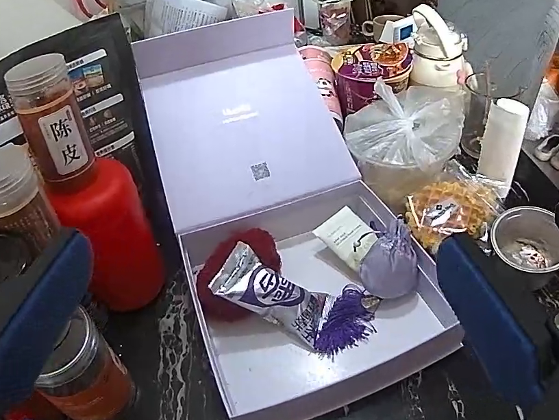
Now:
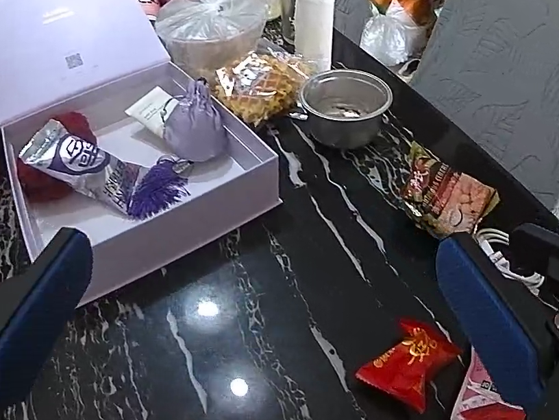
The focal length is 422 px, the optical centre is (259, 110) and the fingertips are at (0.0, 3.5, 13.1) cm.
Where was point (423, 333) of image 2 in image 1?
out of view
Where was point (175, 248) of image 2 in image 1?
[360, 389]
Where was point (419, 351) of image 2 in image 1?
out of view
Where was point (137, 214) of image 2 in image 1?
[323, 349]
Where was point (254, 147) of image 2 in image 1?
[443, 287]
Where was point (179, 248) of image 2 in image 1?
[364, 389]
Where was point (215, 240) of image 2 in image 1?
[398, 382]
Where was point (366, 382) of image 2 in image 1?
out of view
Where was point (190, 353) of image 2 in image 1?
out of view
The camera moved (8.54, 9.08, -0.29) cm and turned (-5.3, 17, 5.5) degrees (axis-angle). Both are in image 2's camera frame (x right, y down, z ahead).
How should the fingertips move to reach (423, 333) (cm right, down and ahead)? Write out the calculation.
In image 1: out of view, so can't triangulate
Depth ≈ 24.0 cm
Right of the camera ≈ 11.0 cm
Down from the camera ≈ 15.1 cm
From the fingertips = (right, down, depth) − fingertips = (11.0, 15.1, 24.0) − (0.0, 3.5, 13.1) = (11.0, 11.6, 10.9) cm
Would the fingertips close on that exact spot? no
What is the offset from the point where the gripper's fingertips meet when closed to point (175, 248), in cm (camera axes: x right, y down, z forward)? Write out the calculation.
In image 1: (360, 389)
Lens distortion: too large to triangulate
Depth ≈ 33.0 cm
Right of the camera ≈ -6.9 cm
Down from the camera ≈ 11.4 cm
From the fingertips = (right, down, depth) − fingertips = (-6.9, 11.4, 33.0) − (0.0, 3.5, 13.1) = (-6.9, 7.9, 19.9) cm
Would the fingertips close on that exact spot? no
